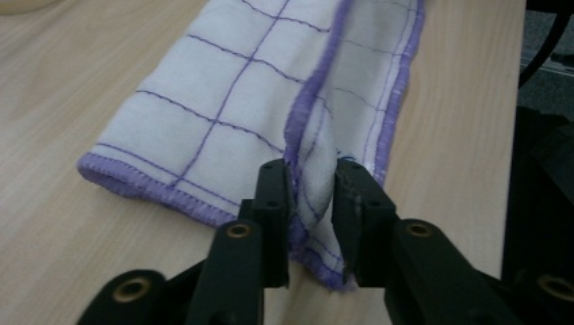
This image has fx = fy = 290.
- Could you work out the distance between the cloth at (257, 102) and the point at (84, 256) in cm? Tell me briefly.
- Estimated: 10.5 cm.
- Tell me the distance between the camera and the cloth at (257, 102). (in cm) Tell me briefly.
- That's 15.8 cm.
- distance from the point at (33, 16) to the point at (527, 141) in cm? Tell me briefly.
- 39.4 cm or so.
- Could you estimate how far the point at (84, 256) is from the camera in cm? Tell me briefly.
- Estimated at 11.9 cm.
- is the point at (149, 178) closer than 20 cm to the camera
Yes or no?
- yes
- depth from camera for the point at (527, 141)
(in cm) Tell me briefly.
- Around 25.1 cm.
